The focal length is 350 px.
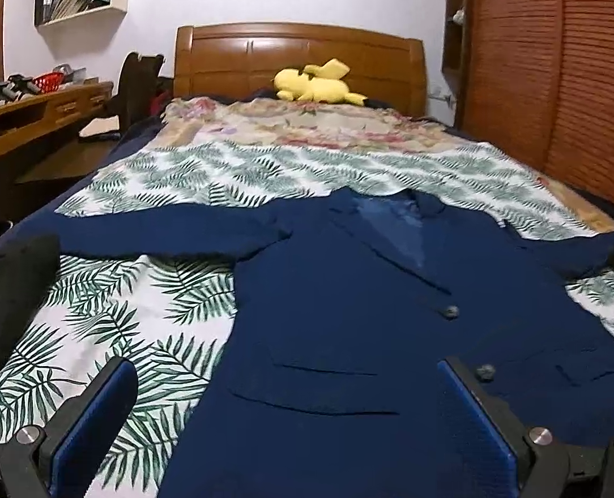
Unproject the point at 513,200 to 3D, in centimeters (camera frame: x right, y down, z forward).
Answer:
(49.8, -12.1, 73.6)

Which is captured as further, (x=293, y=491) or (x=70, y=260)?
(x=70, y=260)

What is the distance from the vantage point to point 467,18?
55.00 inches

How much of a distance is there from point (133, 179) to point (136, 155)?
0.246m

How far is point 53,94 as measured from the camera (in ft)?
3.678

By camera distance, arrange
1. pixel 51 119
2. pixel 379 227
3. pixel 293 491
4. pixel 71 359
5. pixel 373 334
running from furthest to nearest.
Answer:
pixel 51 119 → pixel 379 227 → pixel 373 334 → pixel 71 359 → pixel 293 491

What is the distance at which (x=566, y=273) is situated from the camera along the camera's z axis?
456mm

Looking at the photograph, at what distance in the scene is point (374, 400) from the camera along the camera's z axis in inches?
9.41

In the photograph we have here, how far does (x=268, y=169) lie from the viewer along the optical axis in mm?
774

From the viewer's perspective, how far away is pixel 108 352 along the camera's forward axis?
26.4 centimetres

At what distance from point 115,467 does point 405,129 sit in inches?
61.57

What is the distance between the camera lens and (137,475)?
16.3 cm

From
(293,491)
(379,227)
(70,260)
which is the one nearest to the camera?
(293,491)

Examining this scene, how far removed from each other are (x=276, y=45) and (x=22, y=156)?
1405mm

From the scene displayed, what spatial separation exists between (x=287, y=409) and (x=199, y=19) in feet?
6.816

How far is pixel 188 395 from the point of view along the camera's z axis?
9.24 inches

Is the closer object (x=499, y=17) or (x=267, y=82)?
(x=499, y=17)

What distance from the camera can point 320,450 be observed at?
0.651 ft

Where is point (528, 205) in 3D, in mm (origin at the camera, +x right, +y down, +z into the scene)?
(530, -109, 717)

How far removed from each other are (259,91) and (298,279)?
1543mm

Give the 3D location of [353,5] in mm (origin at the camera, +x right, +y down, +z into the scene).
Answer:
(297, -1429, 1686)

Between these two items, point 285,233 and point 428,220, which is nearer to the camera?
point 285,233

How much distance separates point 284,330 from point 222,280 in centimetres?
11.7
